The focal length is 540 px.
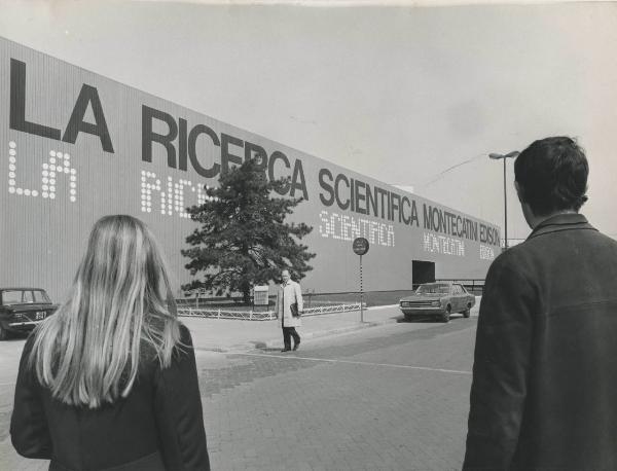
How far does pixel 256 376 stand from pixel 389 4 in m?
6.49

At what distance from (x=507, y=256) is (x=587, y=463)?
0.69 metres

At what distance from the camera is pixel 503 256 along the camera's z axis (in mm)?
1850

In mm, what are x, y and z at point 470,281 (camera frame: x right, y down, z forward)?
(20682, 5844, 69312)

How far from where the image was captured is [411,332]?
17.5m

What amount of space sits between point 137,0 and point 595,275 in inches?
272

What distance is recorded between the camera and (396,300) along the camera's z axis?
119 feet

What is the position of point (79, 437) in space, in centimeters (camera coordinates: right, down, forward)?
(-76, 67, 180)

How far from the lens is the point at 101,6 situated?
8531 mm

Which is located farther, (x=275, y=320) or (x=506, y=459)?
(x=275, y=320)

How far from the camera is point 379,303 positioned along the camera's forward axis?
3241cm

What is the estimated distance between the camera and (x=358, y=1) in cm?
546

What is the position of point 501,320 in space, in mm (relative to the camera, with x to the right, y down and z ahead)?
(631, 278, 1777)

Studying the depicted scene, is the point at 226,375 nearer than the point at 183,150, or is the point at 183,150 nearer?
the point at 226,375

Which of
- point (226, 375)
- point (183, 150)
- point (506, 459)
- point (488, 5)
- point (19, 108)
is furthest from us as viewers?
point (183, 150)

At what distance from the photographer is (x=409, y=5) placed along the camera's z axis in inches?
214

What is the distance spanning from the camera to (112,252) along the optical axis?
6.37 ft

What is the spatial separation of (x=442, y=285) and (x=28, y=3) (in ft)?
60.8

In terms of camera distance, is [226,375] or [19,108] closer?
[226,375]

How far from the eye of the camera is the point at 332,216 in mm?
41125

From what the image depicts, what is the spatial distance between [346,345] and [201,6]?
33.0ft

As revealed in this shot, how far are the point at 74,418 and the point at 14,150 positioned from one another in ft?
69.8

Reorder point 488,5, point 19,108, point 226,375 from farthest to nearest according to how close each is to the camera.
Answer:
point 19,108 > point 226,375 > point 488,5
